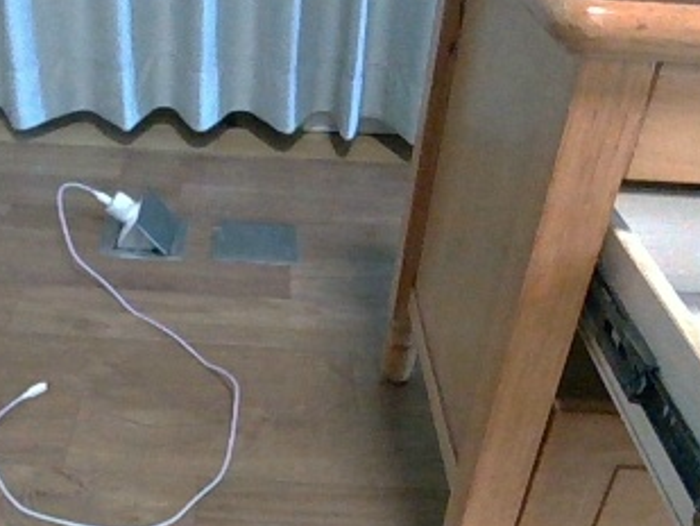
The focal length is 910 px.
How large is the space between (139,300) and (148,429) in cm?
25.5

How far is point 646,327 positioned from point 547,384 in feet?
0.315

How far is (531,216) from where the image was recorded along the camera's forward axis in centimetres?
52.4

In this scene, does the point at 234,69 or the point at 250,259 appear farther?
the point at 234,69

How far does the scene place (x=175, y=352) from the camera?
3.418ft

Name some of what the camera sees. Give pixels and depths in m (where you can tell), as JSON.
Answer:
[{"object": "white cable", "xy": [234, 422]}, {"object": "nightstand", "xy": [562, 184], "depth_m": 0.493}]

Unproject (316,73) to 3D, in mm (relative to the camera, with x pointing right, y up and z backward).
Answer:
(-62, 321, -1578)

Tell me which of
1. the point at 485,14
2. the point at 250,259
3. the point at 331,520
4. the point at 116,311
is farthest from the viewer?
the point at 250,259

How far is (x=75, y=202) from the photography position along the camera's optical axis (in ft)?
4.433

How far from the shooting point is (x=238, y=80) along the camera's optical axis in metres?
1.580

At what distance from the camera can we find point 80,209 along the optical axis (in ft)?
4.387

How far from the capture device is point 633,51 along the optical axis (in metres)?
0.450

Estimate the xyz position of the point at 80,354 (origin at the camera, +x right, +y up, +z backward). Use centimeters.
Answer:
(-31.2, -10.6, -101.6)

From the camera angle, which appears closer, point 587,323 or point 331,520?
point 587,323

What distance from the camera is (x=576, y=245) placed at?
1.679 ft

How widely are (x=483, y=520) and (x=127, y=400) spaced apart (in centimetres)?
47.0

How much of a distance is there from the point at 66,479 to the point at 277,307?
0.391 meters

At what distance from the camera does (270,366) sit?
104.0 cm
